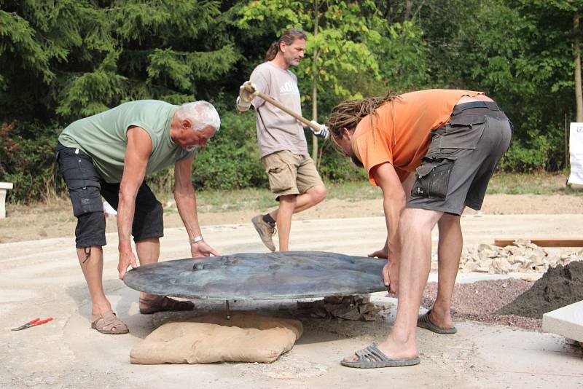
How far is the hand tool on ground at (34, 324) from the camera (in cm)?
413.3
